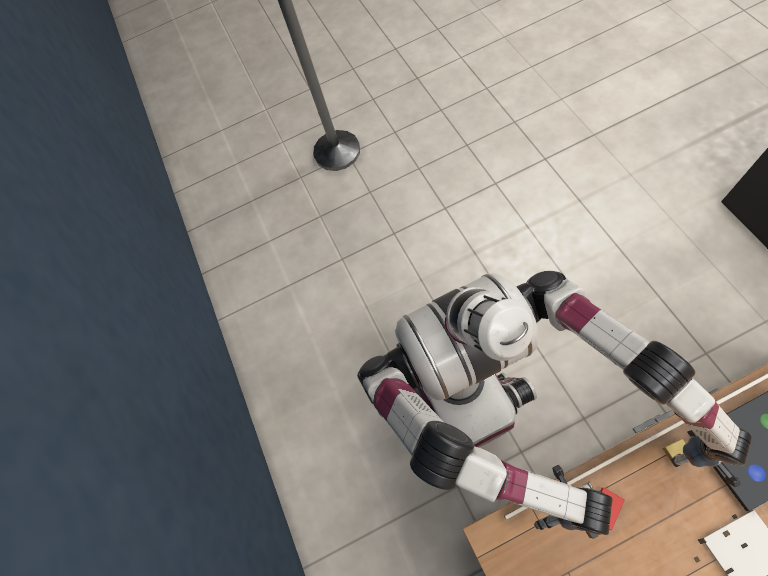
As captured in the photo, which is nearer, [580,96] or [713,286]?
[713,286]

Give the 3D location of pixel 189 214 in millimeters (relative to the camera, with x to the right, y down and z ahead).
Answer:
(-1215, -459, 3037)

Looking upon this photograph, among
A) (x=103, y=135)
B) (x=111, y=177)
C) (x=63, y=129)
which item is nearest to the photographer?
(x=63, y=129)

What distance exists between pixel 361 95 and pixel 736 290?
7.981 feet

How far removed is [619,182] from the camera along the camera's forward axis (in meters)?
2.702

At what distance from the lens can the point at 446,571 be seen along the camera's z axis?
2.067 m

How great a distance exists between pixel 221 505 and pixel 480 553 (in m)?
0.908

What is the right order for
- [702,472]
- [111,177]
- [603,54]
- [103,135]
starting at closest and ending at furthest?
[702,472] → [111,177] → [103,135] → [603,54]

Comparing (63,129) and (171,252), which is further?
(171,252)

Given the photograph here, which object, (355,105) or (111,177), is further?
(355,105)

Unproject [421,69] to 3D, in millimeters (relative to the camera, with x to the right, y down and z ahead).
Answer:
(251, -1463, 3257)

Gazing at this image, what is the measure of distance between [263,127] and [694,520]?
305.3 centimetres

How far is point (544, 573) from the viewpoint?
1299mm

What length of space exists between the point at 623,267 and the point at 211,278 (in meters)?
2.257

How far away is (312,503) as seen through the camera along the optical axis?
2.252 meters

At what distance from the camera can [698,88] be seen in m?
2.882

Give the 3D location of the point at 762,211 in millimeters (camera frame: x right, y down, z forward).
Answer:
(1836, -371, 2359)

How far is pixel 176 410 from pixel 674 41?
11.466ft

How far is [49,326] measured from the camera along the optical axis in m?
1.262

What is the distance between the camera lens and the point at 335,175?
3.000 m

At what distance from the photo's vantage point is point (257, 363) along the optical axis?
2.571 metres

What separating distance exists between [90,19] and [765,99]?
13.790ft

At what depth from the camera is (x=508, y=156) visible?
2.876 meters
